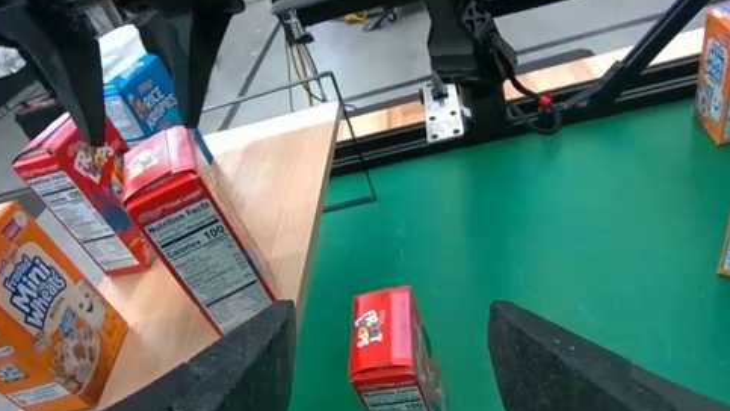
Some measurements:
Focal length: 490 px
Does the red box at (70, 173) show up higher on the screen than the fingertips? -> Yes.
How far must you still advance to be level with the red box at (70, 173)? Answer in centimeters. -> About 25.2 cm along the axis.
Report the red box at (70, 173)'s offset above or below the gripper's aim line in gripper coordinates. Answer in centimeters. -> It's 2.2 cm down.
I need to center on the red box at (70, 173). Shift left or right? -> left
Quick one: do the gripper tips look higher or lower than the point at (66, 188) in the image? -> In the image, the gripper tips appear lower than the point at (66, 188).
